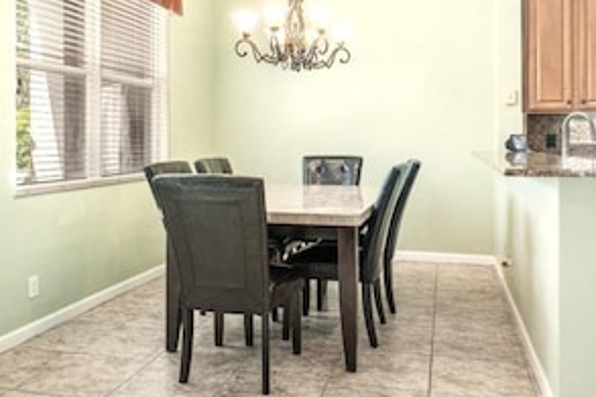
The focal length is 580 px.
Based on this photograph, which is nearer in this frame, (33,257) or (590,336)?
(590,336)

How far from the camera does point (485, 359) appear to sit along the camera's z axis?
297cm

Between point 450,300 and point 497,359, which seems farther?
point 450,300

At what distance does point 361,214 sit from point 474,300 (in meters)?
1.76

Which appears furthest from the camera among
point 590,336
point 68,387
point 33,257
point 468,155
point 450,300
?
point 468,155

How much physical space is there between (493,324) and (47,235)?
8.80ft

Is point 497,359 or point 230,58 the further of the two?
point 230,58

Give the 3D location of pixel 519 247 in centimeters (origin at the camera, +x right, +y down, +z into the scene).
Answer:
(130, 28, 343)

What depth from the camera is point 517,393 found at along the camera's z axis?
2.58 m

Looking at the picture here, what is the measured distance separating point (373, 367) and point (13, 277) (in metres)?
1.96

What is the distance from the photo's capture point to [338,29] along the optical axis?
11.5ft

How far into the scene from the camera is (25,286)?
3214mm

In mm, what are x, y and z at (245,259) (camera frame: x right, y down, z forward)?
(-226, 252, 2478)

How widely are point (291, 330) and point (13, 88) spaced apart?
1.99 meters

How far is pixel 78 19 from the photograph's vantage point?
3.66m

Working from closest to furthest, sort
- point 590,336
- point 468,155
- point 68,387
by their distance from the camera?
point 590,336
point 68,387
point 468,155

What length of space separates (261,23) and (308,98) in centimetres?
87

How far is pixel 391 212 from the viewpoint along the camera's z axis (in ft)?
10.6

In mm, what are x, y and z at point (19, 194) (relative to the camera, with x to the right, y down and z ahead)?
(-1528, -32, 3152)

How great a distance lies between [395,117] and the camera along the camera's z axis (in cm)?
515

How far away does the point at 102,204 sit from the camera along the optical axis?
3.90 metres

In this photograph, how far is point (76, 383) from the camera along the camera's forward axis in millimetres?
2667

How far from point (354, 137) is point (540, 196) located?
2.76 m
